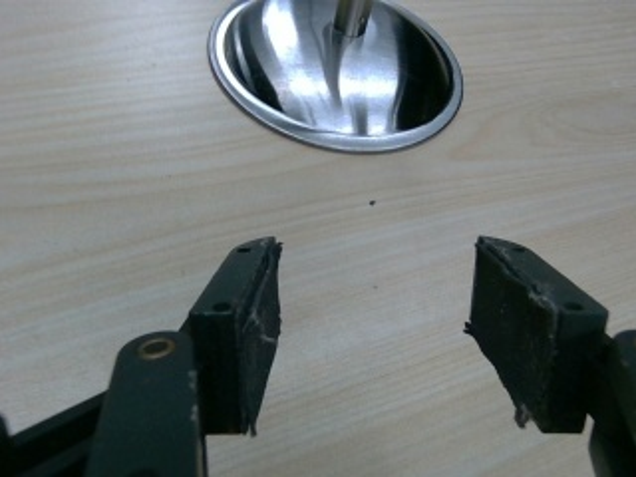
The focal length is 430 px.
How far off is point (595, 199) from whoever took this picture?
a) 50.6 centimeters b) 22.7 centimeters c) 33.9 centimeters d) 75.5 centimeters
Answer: b) 22.7 centimeters
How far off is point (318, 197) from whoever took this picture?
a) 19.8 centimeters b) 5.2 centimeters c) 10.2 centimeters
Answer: a) 19.8 centimeters
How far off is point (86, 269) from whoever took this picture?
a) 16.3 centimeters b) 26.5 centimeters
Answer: a) 16.3 centimeters
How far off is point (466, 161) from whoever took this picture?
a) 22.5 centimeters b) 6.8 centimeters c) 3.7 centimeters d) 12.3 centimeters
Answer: a) 22.5 centimeters
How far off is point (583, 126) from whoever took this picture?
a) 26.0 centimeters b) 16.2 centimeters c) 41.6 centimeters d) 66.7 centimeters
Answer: a) 26.0 centimeters
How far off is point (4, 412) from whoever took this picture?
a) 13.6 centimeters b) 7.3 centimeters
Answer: a) 13.6 centimeters
